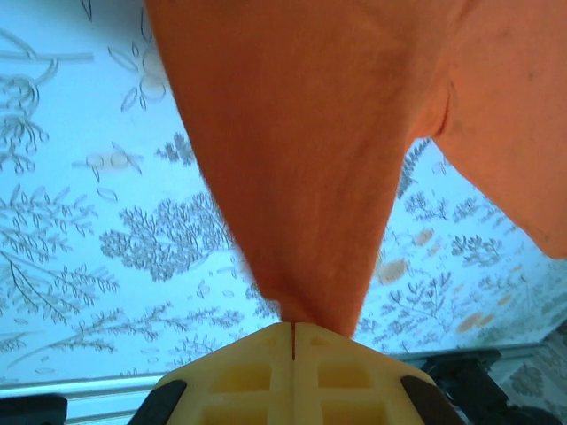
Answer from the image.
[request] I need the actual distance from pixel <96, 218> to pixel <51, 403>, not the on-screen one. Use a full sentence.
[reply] The straight-line distance between pixel <96, 218> and pixel <51, 403> is 5.3 inches.
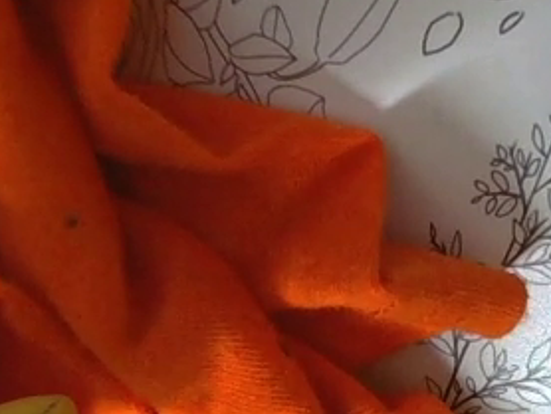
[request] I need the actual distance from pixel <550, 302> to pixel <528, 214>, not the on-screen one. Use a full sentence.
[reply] The straight-line distance between pixel <550, 302> and pixel <528, 214> is 0.5 inches.
